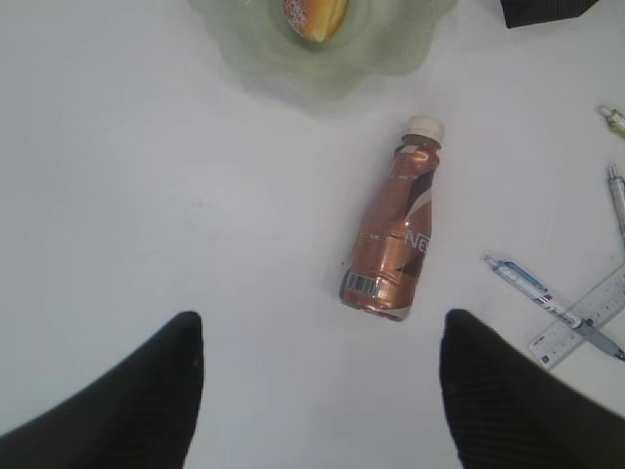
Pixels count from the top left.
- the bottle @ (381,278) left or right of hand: Right.
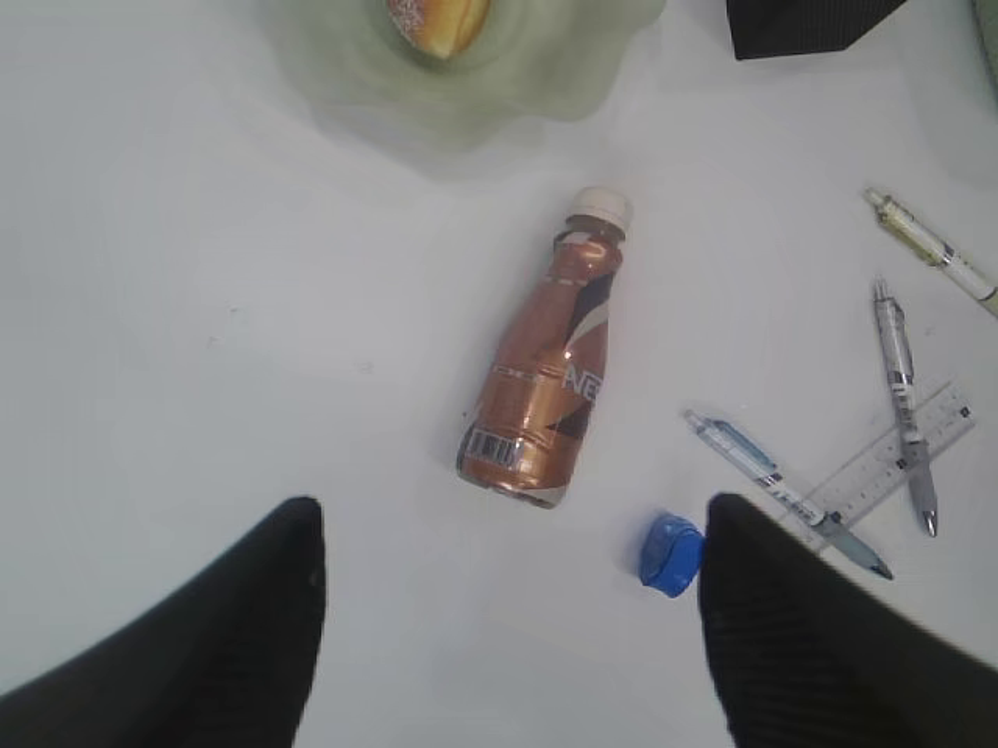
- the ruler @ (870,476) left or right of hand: Right.
